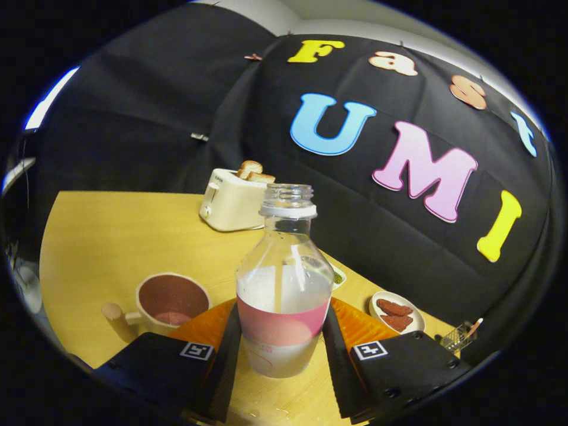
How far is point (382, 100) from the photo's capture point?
0.566m

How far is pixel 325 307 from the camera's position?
0.101 meters

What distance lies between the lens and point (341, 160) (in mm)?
666

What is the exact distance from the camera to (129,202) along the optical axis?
1.473ft

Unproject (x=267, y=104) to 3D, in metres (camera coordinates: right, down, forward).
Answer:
(-0.084, -0.627, 0.829)

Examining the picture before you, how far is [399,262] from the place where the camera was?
0.567 metres

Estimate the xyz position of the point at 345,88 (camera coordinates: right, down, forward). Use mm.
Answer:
(259, -617, 634)

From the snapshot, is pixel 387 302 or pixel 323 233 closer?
pixel 387 302

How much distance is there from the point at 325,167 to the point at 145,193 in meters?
0.665

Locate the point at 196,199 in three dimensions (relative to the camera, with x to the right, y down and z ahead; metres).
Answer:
(-0.333, -0.061, 0.688)

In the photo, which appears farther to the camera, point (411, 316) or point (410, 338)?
point (411, 316)

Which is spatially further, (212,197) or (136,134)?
(136,134)

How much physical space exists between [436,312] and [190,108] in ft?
5.297

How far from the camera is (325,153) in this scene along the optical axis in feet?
2.281

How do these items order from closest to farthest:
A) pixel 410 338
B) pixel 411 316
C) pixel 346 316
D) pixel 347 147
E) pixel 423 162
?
pixel 410 338 → pixel 346 316 → pixel 411 316 → pixel 423 162 → pixel 347 147

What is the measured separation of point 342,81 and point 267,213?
90.0 centimetres

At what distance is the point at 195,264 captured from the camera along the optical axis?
346mm

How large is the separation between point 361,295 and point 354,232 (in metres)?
0.270

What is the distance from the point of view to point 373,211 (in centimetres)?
61.4

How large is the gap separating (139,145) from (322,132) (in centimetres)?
90.5

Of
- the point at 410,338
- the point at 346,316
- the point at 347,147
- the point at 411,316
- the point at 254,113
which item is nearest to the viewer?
the point at 410,338

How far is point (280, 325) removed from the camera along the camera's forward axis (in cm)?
8.9

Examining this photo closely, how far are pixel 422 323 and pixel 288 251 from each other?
1.763 feet
